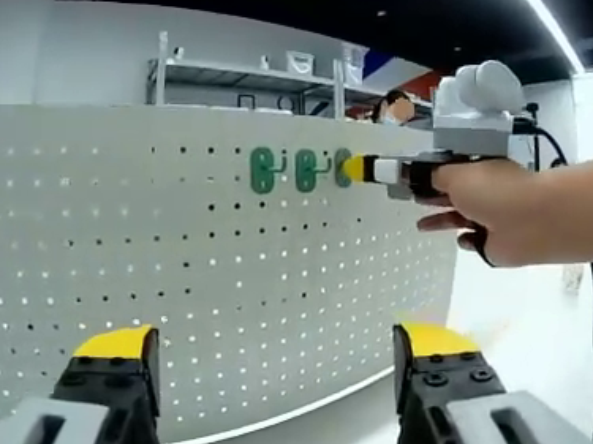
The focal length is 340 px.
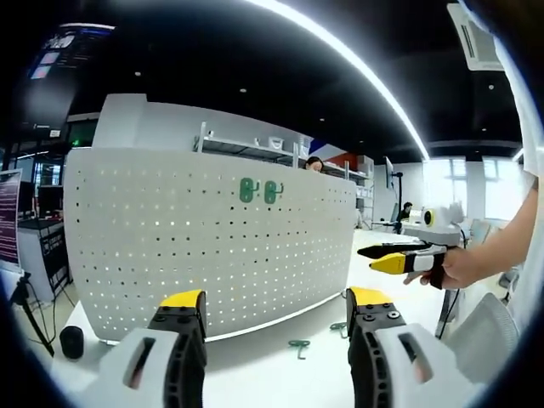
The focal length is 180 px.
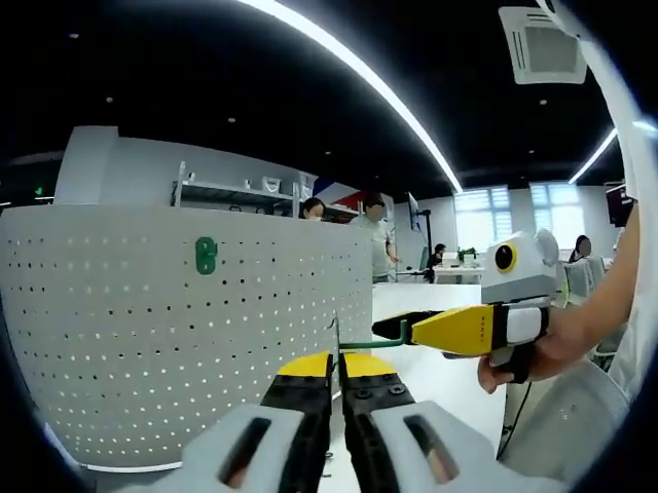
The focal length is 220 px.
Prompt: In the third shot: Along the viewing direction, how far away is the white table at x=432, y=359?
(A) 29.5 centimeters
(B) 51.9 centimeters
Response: (B)

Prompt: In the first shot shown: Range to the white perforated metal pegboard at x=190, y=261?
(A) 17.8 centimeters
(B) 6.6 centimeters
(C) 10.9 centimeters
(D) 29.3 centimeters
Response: (D)

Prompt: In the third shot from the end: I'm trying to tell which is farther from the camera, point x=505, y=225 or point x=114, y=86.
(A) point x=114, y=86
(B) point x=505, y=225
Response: (A)

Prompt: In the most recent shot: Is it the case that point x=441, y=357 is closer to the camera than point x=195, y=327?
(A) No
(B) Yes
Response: (A)

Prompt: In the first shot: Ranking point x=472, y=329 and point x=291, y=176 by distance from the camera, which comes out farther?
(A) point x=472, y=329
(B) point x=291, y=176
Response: (A)

